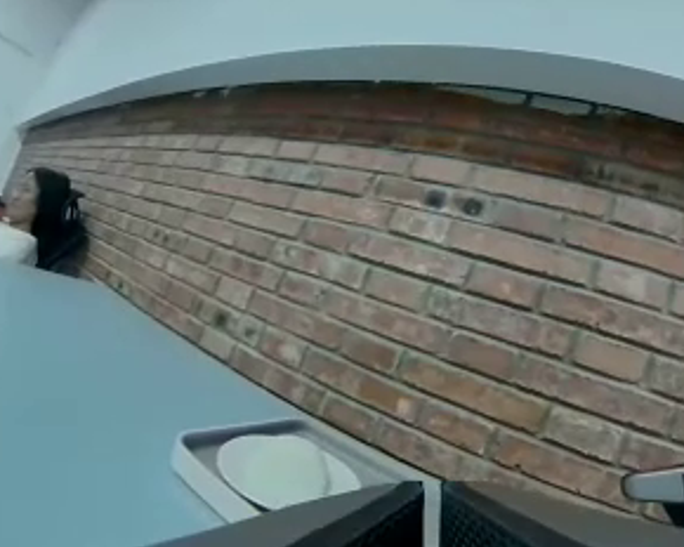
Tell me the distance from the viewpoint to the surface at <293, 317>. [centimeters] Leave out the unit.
70.5
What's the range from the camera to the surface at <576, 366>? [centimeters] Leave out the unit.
43.1
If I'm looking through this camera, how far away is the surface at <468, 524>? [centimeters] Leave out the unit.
8.0
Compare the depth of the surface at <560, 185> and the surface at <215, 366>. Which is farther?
surface at <215, 366>
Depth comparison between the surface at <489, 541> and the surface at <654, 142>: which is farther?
surface at <654, 142>
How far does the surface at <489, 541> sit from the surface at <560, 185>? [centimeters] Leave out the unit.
59.0
